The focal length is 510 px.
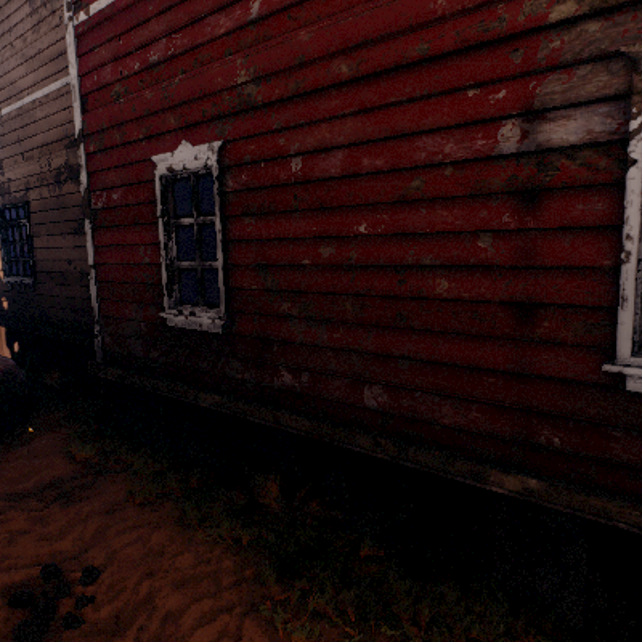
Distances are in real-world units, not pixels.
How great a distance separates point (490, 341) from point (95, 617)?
320cm

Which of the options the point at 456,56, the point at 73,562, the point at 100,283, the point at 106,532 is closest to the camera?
the point at 456,56

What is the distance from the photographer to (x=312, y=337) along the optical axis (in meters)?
4.14

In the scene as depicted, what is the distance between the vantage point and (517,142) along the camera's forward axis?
3.01 metres

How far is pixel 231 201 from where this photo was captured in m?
4.48

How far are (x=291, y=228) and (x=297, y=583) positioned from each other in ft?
8.70

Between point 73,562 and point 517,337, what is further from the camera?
point 73,562

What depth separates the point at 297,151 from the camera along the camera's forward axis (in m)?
3.95

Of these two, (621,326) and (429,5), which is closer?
(621,326)

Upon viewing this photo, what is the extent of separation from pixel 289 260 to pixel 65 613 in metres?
3.01

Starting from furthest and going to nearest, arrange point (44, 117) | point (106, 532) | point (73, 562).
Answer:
point (44, 117)
point (106, 532)
point (73, 562)

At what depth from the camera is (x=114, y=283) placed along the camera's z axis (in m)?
5.88

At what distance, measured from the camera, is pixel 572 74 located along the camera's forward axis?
2.81 meters

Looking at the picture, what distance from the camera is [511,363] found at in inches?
127

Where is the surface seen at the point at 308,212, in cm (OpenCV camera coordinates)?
(-10, -85, 399)

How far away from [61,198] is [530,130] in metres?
7.65

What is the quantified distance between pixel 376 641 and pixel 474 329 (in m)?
2.03

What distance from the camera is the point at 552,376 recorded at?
3.08 meters

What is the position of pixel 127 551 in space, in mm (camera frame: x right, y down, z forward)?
(-1596, 1888, 4123)

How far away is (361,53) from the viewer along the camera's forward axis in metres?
3.52

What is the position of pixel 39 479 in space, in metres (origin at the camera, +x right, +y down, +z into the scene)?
(-3.08, 1.72, 5.39)

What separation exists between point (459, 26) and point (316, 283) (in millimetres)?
1922

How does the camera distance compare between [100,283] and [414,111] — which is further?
[100,283]
